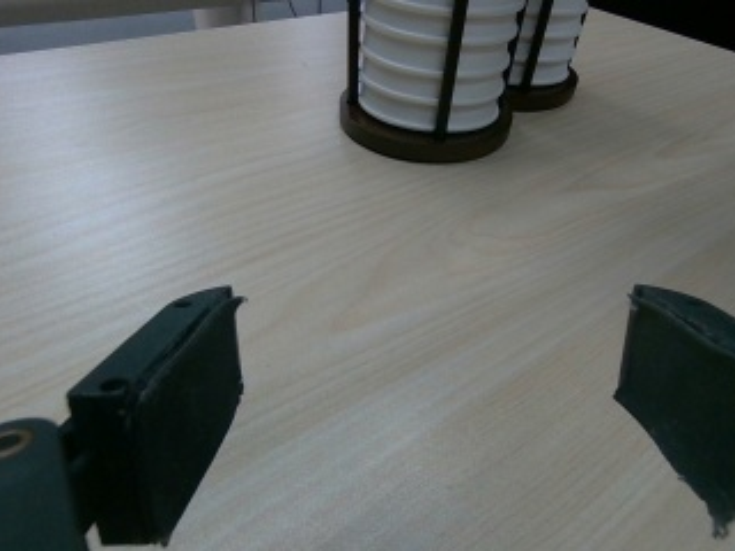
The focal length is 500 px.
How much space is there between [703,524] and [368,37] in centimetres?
24.6

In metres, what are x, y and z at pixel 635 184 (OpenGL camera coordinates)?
(0.148, 0.050, -0.267)

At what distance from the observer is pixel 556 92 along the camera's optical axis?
32.8cm

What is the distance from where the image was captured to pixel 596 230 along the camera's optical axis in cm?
23.5

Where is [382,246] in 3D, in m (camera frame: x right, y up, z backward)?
(0.007, 0.013, -0.221)

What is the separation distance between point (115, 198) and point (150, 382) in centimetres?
20.3

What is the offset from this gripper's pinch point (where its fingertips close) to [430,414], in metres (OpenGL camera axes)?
(0.005, -0.037, -0.046)

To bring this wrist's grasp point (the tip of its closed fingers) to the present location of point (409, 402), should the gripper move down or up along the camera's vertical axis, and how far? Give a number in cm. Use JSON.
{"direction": "down", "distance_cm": 3.4}

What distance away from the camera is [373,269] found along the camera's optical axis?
0.686 feet

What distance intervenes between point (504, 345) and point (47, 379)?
0.155m

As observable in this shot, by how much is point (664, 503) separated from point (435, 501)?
0.066 metres

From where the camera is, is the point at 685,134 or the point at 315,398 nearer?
the point at 315,398

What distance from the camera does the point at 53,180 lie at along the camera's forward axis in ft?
0.829

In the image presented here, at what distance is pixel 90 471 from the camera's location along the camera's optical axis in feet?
0.211

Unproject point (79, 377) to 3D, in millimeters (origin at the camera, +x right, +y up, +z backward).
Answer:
(-94, -33, -167)

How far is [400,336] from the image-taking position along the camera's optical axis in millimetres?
182

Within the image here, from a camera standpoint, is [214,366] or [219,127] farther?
[219,127]

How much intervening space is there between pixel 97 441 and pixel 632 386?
90 millimetres

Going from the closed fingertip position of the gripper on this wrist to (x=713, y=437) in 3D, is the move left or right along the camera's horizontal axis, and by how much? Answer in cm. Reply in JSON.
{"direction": "right", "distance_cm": 3.7}

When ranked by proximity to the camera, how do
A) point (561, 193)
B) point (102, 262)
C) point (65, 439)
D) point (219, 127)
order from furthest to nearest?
point (219, 127)
point (561, 193)
point (102, 262)
point (65, 439)

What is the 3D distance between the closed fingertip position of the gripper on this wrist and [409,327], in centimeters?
7.4

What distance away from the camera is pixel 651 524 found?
0.133 m

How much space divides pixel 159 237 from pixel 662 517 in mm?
211

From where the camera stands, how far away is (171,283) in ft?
0.659

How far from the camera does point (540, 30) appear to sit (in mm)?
293

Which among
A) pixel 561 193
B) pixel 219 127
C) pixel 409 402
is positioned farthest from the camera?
pixel 219 127
